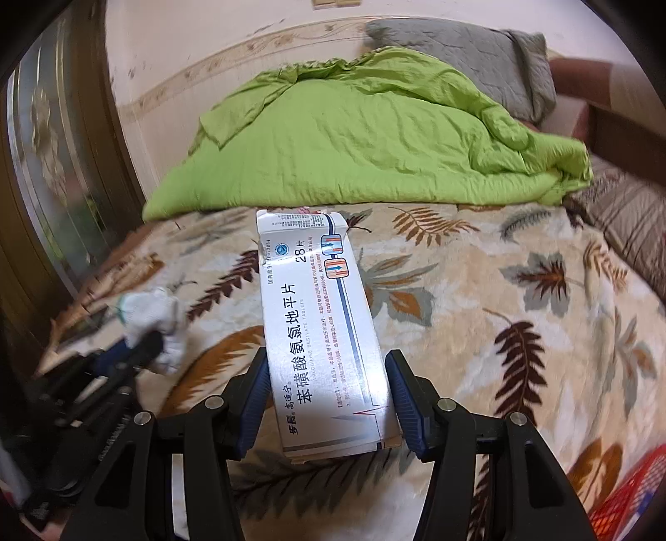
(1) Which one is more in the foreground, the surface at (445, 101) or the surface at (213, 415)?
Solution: It looks like the surface at (213, 415) is nearer.
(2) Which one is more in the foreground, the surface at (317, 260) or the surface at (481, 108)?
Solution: It looks like the surface at (317, 260) is nearer.
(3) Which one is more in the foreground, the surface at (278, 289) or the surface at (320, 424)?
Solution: It looks like the surface at (320, 424) is nearer.
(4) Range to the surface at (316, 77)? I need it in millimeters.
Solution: Somewhere near 604 millimetres.
